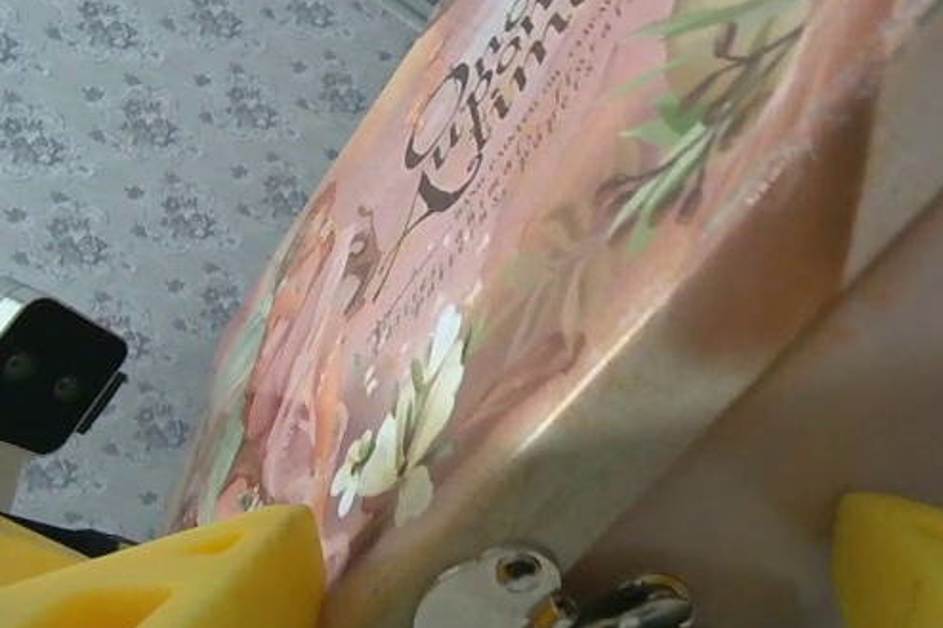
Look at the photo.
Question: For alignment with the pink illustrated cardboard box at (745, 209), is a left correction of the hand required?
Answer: no

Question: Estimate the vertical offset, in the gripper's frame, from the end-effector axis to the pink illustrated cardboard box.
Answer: Approximately 48 mm up.

